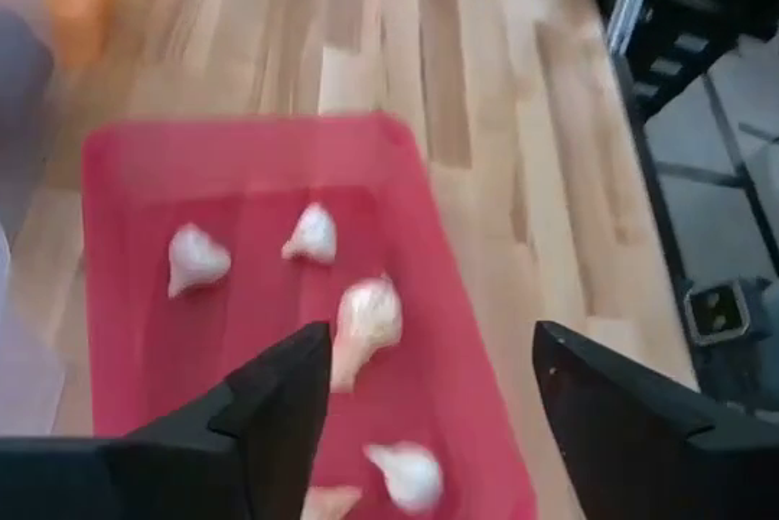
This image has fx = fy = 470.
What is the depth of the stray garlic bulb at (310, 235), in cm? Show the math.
Actual span ~ 3.6 cm
Edge pixels: (308, 256), (315, 203)
Span in the image = sqrt((315 - 308)**2 + (256 - 203)**2) = 53 px
Distance = focal length * actual span / span in the image = 470 * 3.6 / 53 = 31.9 cm
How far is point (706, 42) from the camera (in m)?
0.675
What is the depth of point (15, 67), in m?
0.294
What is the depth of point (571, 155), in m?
0.448
